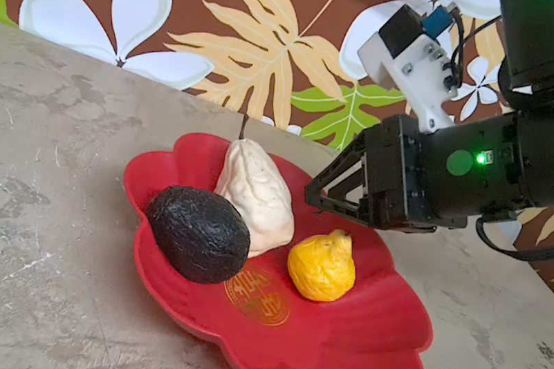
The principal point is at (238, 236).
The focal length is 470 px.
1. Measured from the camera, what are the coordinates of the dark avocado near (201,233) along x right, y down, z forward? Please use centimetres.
(-2.4, -0.2, 31.1)
